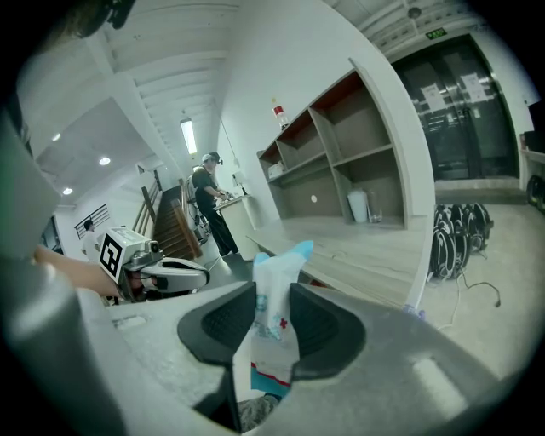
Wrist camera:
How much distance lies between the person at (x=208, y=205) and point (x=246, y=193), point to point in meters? 0.59 meters
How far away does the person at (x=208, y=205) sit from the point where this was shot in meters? 1.74 meters
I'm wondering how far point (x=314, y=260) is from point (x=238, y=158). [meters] 1.88 meters
